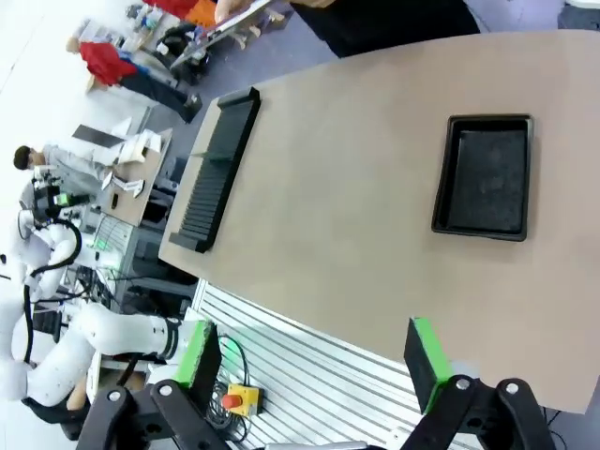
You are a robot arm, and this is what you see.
Pixel (209, 138) sits 105.5 cm from the camera.
The distance separating pixel (115, 364) and pixel (505, 154) is roughly 224.9 cm.
From the lens, pixel (209, 184) is about 92.7 cm away.
The range from the camera to pixel (201, 265) is 88.5 cm.
Measured from the camera, pixel (466, 229) is 42.6 cm away.
When pixel (111, 115) and pixel (115, 364) are compared by distance to the camera, the closer is pixel (115, 364).
The distance from the camera to pixel (505, 154) comes out to 41.8 cm.
